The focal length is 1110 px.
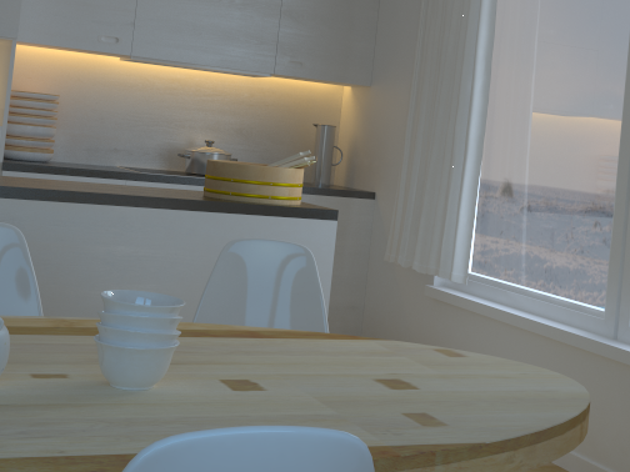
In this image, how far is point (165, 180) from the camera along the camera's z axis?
5743mm

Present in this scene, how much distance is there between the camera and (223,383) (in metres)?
2.13

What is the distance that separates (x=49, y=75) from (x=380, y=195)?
6.29 feet

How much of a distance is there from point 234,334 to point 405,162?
10.5 ft

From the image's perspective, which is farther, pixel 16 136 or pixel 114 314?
pixel 16 136

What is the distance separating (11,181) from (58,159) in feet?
7.13

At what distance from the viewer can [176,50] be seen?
5888mm

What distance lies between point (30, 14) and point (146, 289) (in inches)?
89.5

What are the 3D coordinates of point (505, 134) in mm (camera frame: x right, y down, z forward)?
(901, -478, 5173)

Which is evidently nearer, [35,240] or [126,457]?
[126,457]

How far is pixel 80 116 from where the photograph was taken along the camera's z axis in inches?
241

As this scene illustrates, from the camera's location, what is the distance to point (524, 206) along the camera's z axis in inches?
197

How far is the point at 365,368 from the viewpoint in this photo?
7.83ft

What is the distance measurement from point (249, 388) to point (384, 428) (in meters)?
0.32

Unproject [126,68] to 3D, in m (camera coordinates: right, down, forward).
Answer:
(-1.05, -0.94, 6.19)

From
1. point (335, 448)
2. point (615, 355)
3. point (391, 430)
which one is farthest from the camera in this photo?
point (615, 355)

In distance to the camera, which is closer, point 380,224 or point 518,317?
point 518,317

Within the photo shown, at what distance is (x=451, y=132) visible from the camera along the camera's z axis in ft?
17.3

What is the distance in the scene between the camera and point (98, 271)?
3.85 m

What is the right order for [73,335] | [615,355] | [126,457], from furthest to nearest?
[615,355] > [73,335] > [126,457]

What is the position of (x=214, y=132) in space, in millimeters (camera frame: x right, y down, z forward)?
(-581, -598, 6426)

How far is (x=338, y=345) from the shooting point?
104 inches

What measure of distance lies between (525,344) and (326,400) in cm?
286
